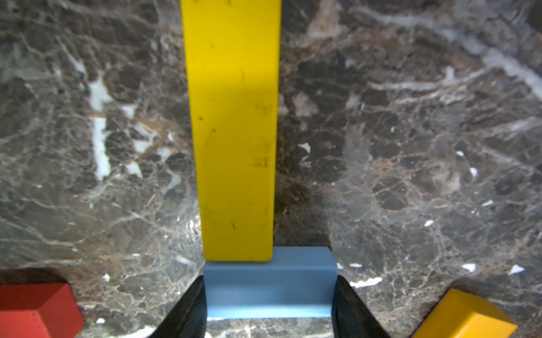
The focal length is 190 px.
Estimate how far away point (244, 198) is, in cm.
7.2
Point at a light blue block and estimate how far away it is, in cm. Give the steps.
Location: (286, 286)
Opposite edges: (204, 283), (336, 281)
Span in the image = √((336 - 204)² + (283 - 281)²) = 132 px
True span ≈ 5.8 cm
Distance = focal length × true span / span in the image = 190 × 5.8 / 132 = 8.3 cm
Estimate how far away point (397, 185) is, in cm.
8.7
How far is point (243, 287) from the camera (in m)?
0.08
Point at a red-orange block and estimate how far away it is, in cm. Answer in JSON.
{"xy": [44, 298], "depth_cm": 9.2}
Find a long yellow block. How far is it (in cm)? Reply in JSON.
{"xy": [463, 316], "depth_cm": 9.9}
